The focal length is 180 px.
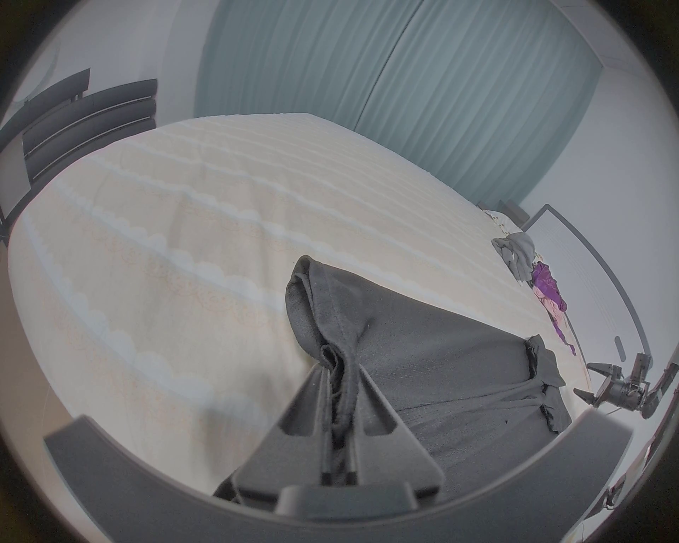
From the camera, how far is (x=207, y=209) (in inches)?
6.22

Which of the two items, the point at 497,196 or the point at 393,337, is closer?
the point at 393,337

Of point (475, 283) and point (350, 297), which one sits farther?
point (475, 283)

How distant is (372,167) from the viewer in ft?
1.570

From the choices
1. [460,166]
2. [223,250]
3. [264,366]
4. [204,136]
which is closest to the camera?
[264,366]

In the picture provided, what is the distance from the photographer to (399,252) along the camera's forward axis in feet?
0.797

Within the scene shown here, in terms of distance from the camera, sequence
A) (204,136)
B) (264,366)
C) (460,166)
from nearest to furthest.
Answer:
(264,366)
(204,136)
(460,166)

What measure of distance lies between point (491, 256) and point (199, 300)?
0.671 metres

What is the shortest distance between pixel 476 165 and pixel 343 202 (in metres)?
1.689

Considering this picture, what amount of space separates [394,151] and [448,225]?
1232 millimetres

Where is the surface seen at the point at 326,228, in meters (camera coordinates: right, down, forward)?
(-0.014, -0.051, 0.212)

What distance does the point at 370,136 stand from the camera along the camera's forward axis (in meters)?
1.249

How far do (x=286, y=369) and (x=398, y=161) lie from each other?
97.9 cm

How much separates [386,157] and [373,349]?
0.839 metres

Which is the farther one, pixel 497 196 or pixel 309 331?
pixel 497 196

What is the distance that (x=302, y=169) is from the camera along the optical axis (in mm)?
294

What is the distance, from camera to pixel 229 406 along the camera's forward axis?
80 millimetres

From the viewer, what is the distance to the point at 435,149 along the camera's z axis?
120.5 cm

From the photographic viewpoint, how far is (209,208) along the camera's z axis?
16.0cm

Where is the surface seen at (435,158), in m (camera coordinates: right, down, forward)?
(0.797, -0.937, 1.259)

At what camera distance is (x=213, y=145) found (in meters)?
0.249

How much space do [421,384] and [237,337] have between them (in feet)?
0.496

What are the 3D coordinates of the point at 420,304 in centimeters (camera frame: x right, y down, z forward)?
(8.9, 3.5, 18.8)
